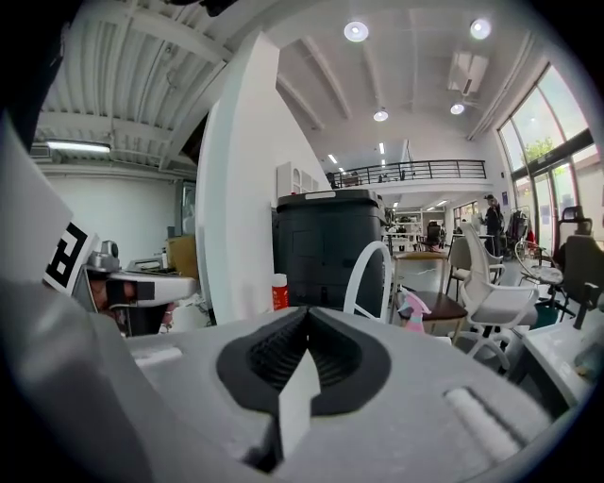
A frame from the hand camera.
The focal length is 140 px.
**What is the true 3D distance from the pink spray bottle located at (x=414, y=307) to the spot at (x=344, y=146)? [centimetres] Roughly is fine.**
649 centimetres

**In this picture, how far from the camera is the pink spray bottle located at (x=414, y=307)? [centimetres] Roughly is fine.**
30 centimetres

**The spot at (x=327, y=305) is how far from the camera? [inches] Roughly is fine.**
26 inches

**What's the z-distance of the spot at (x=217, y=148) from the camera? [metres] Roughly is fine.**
0.49 metres

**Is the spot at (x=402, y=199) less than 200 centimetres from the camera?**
no

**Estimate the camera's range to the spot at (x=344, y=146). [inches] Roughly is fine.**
205 inches

